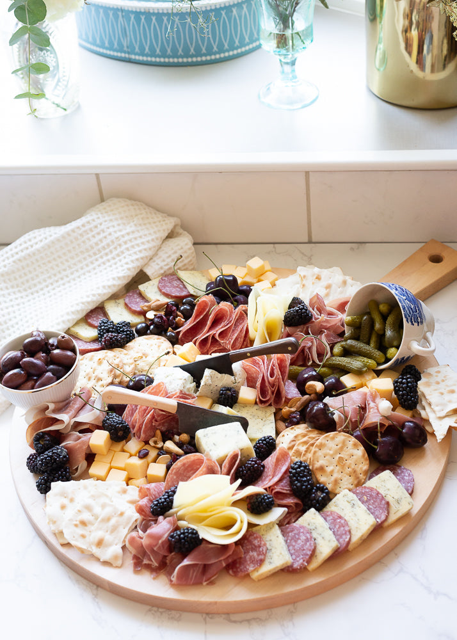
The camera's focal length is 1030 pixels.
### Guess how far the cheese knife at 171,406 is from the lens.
Approximately 110.4 cm.

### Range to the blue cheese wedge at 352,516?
Approximately 103.4 cm.

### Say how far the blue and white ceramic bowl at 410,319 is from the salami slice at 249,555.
Approximately 32.5 cm.

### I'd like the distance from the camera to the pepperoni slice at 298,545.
Approximately 101.6 cm.

